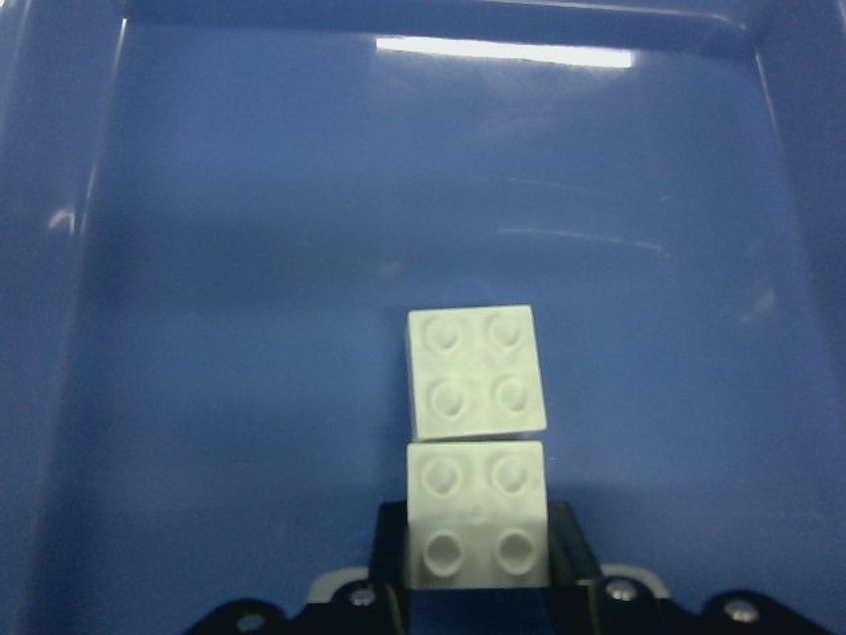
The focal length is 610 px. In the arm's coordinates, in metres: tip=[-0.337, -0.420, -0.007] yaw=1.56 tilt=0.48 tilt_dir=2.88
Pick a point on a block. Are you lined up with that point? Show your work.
Block: pixel (477, 495)
Where the gripper would land: (474, 539)
Offset right in the picture ≈ -0.003 m
Offset up in the picture ≈ 0.010 m
Picture right, in the arm's axes = (cos(yaw), sin(yaw)) = (cos(1.56), sin(1.56)) = (0.011, 1.000)
Picture up, in the arm's axes = (-sin(yaw), cos(yaw)) = (-1.000, 0.011)
Move = offset right * picture right + offset up * picture up = -0.003 * (0.011, 1.000) + 0.010 * (-1.000, 0.011) = (-0.010, -0.003) m
Target = tip + move = (-0.337, -0.420) + (-0.010, -0.003) = (-0.347, -0.423) m
Distance to move = sqrt((-0.010)^2 + (-0.003)^2) = 0.010 m
Lined up (within 0.02 m)? 0.010 < 0.02, so yes
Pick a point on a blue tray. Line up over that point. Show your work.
Blue tray: pixel (242, 181)
Where the gripper would land: (474, 539)
Offset right in the picture ≈ -0.066 m
Offset up in the picture ≈ 0.100 m
Picture right, in the arm's axes = (cos(yaw), sin(yaw)) = (cos(1.56), sin(1.56)) = (0.011, 1.000)
Picture up, in the arm's axes = (-sin(yaw), cos(yaw)) = (-1.000, 0.011)
Move = offset right * picture right + offset up * picture up = -0.066 * (0.011, 1.000) + 0.100 * (-1.000, 0.011) = (-0.101, -0.065) m
Target = tip + move = (-0.337, -0.420) + (-0.101, -0.065) = (-0.438, -0.485) m
Distance to move = sqrt((-0.101)^2 + (-0.065)^2) = 0.120 m
Lined up before moving (within 0.02 m)? 0.120 >= 0.02, so no
